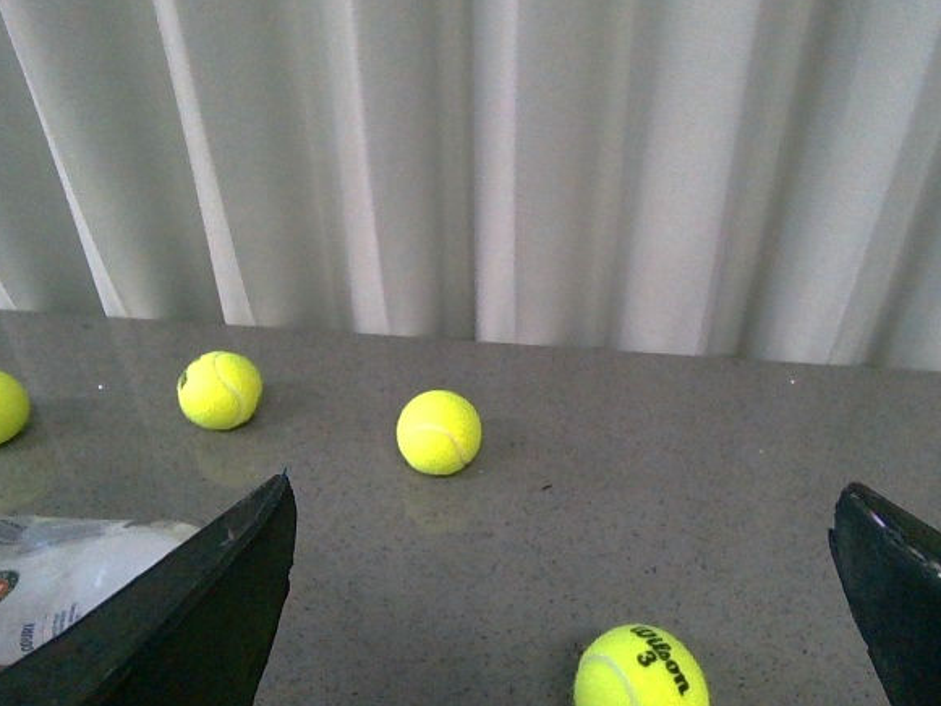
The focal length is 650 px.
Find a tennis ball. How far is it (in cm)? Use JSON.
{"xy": [638, 677], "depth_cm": 31.4}
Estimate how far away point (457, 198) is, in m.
0.682
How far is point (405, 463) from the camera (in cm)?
54.6
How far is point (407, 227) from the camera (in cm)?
68.2
